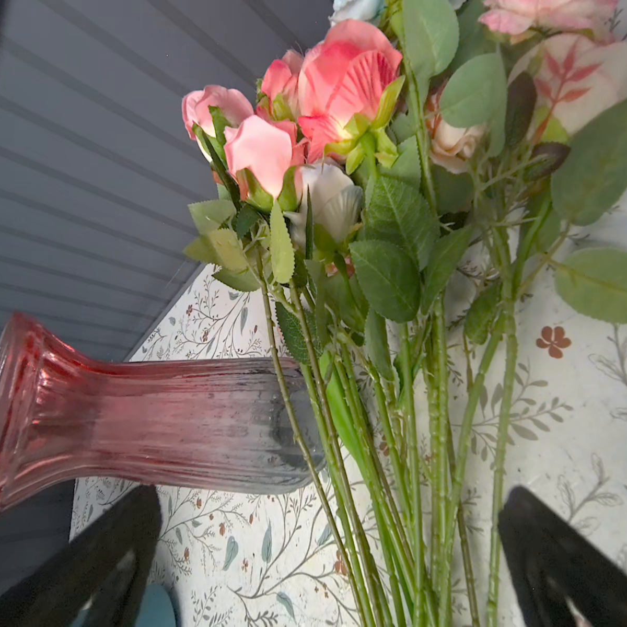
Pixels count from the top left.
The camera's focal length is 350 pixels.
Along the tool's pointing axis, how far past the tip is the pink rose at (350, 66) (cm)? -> I'd say 17.1 centimeters.
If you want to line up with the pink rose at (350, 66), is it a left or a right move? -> Right, that's it.
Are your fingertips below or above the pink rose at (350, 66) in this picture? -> In the picture, the fingertips are below the pink rose at (350, 66).
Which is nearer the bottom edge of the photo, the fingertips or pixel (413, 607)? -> Pixel (413, 607) is closer to the bottom edge than the fingertips.
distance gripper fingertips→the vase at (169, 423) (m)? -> Estimated at 0.155 meters.
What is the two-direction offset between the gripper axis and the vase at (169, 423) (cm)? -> It's 9.6 centimeters to the left and 6.9 centimeters down.
